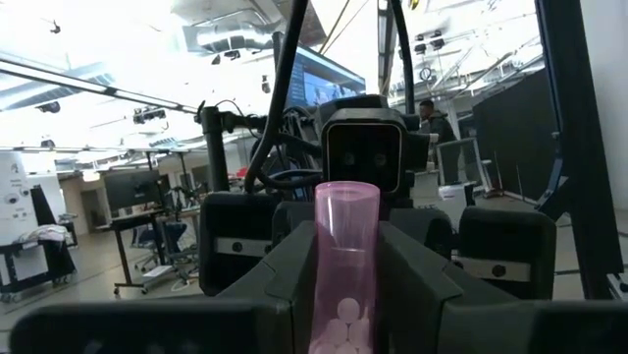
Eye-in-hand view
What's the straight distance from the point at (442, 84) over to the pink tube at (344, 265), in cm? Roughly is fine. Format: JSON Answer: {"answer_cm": 502}
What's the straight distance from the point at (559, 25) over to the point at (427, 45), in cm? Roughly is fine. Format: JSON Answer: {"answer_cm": 463}
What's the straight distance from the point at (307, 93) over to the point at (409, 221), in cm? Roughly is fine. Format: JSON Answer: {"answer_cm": 74}
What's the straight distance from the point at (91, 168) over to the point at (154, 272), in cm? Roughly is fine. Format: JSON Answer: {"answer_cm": 197}
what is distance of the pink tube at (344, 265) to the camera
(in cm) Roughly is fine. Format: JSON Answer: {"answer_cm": 9}
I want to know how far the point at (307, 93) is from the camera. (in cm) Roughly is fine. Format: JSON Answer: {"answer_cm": 84}
